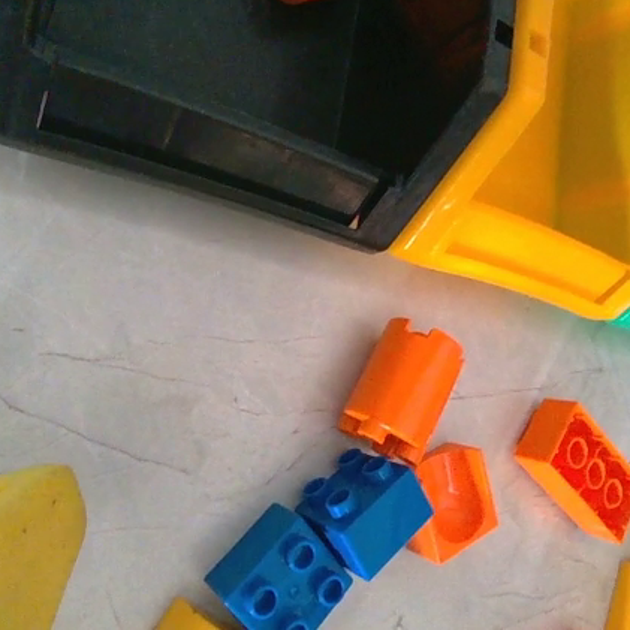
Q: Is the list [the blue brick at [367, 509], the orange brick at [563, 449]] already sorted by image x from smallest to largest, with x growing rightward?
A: Yes.
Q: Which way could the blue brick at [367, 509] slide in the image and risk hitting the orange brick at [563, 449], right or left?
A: Right.
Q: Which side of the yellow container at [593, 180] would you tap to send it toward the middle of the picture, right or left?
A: Right.
